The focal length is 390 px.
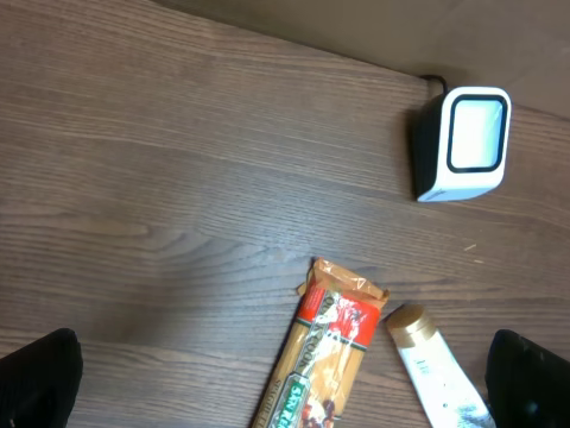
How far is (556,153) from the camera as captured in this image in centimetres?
55.0

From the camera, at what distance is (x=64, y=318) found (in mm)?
385

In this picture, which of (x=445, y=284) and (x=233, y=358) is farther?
(x=445, y=284)

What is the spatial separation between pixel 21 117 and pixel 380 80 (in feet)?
1.383

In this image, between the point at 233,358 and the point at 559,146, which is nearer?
the point at 233,358

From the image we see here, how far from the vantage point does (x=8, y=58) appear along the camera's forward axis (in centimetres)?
40.6

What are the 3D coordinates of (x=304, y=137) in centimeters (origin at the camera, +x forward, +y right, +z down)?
(46.8, 2.3, -9.3)

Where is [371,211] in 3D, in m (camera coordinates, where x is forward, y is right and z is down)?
(0.475, 0.105, -0.004)

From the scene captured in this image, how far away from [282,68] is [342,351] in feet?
1.106

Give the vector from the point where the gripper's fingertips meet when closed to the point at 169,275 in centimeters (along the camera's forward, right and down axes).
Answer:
(31.8, -12.2, 3.2)

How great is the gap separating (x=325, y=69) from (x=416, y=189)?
190mm

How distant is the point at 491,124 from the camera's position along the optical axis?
43.1 centimetres

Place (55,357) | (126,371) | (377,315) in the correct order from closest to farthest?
(55,357) < (126,371) < (377,315)

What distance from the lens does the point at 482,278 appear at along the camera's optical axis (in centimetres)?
49.6

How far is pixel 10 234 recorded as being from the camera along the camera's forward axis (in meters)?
0.384

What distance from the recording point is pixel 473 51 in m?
0.454

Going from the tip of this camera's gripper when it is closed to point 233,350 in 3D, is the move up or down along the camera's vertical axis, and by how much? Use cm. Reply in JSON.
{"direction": "down", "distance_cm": 11.4}

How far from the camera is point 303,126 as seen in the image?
470mm

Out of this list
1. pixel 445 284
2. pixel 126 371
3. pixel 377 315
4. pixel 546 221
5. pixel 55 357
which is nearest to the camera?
pixel 55 357

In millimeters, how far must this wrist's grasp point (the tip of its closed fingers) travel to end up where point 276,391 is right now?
342

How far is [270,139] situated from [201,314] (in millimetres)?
214

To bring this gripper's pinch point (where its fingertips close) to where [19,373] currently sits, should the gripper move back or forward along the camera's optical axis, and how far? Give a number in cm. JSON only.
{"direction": "back", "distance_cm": 2.1}

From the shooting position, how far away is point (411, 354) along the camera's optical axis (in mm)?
434

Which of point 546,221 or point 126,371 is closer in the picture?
point 126,371

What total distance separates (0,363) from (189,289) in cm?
34.8

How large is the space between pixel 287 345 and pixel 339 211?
16.5cm

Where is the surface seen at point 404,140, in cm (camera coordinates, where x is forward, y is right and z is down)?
(49.8, 15.3, -9.4)
